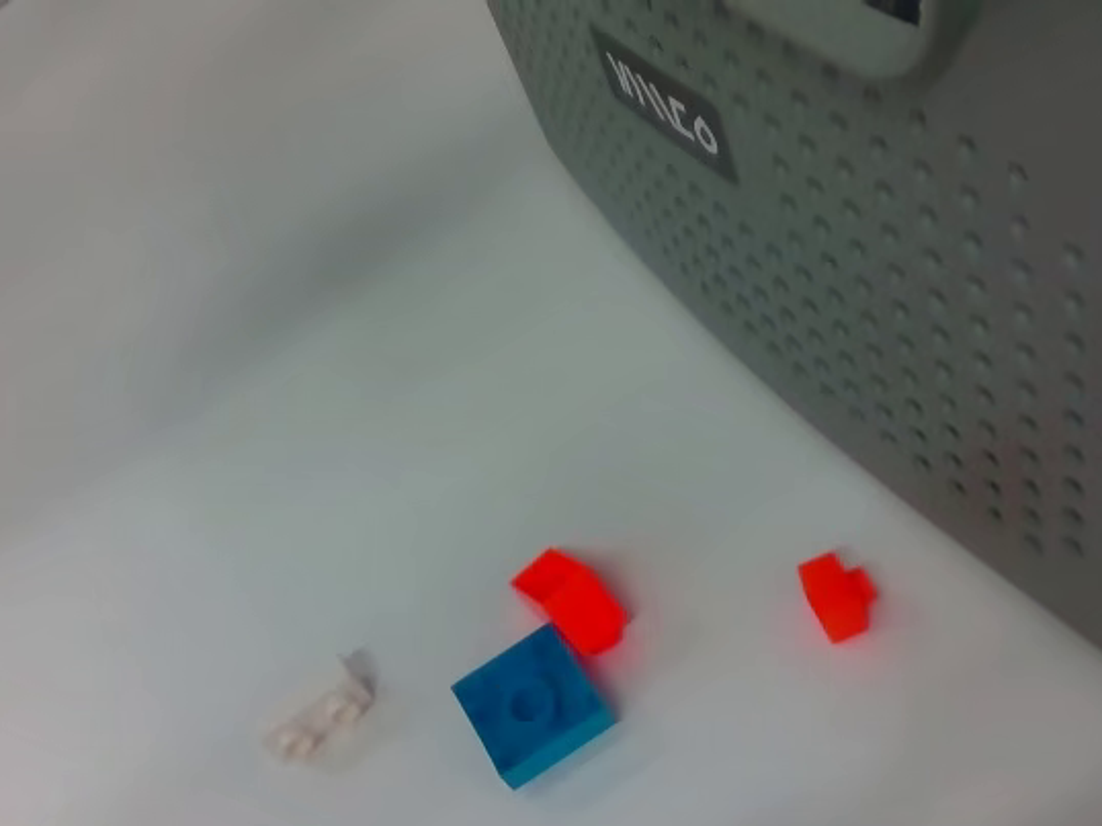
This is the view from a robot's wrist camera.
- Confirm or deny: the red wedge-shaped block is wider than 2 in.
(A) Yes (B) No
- B
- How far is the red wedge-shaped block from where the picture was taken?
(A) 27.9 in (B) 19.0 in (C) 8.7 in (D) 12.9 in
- D
